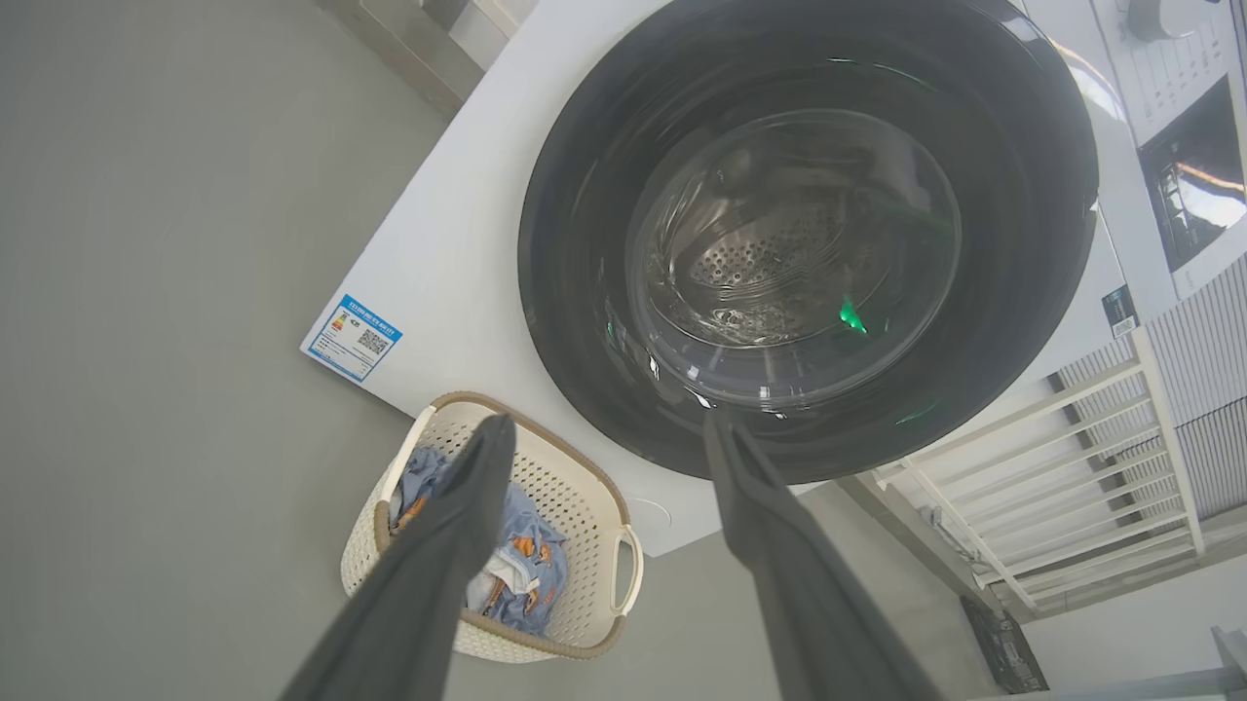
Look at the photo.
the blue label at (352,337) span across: 2.6 inches
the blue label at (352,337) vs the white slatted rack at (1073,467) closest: the blue label
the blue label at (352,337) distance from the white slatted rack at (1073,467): 82.6 inches
